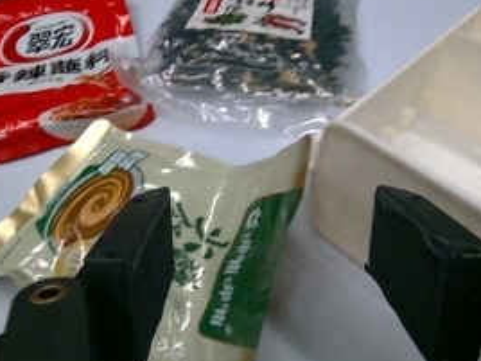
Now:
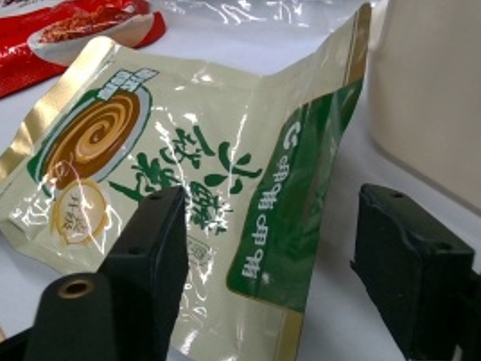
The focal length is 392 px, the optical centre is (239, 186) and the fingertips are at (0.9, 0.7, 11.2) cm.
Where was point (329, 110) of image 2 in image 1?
[280, 205]
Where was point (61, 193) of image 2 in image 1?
[66, 250]
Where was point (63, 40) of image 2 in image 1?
[69, 120]
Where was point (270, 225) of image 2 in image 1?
[234, 286]
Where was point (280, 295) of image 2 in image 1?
[240, 339]
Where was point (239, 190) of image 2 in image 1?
[211, 256]
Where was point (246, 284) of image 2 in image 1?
[214, 330]
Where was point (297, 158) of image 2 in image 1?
[256, 237]
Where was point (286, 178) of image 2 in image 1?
[248, 251]
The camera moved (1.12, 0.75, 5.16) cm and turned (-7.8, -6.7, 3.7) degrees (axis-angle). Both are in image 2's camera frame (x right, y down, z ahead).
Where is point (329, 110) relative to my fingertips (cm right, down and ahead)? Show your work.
In image 1: (280, 205)
Lens distortion: small
With the camera's turn undone = (280, 205) rotated by (7.8, 6.7, -3.7) degrees = (327, 147)
Parallax in y = 147 − 110 = 37 px
Pixels from centre = 147 − 186 = -39 px
Depth = (focal length × move down − pixels from centre × move ahead) ÷ parallax = (392 × 0.75 − (-39) × 5.16) ÷ 37 = (294 − (-201.24)) ÷ 37 = 495.24 ÷ 37 = 13.4 cm
Right of the camera = (x − centre x) × depth ÷ focal length = (329 − 239) × 13.4 ÷ 392 = 3.1 cm
Down from the camera = (y − centre y) × depth ÷ focal length = (110 − 186) × 13.4 ÷ 392 = -2.6 cm
From the fingertips = (right, down, depth) − fingertips = (3.1, -2.6, 13.4) − (0.9, 0.7, 11.2) = (2.2, -3.3, 2.2) cm
Between the fingers? no
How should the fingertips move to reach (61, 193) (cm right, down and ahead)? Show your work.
In image 1: (66, 250)
Lens distortion: small
With the camera's turn undone = (66, 250) rotated by (7.8, 6.7, -3.7) degrees = (123, 203)
Parallax in x = 123 − 61 = 62 px
Pixels from centre = 123 − 239 = -116 px
Depth = (focal length × move right − pixels from centre × move ahead) ÷ parallax = (392 × 1.12 − (-116) × 5.16) ÷ 62 = (439.04 − (-598.56)) ÷ 62 = 1037.6 ÷ 62 = 16.7 cm
Right of the camera = (x − centre x) × depth ÷ focal length = (61 − 239) × 16.7 ÷ 392 = -7.6 cm
Down from the camera = (y − centre y) × depth ÷ focal length = (193 − 186) × 16.7 ÷ 392 = 0.3 cm
From the fingertips = (right, down, depth) − fingertips = (-7.6, 0.3, 16.7) − (0.9, 0.7, 11.2) = (-8.5, -0.4, 5.5) cm
Between the fingers? no
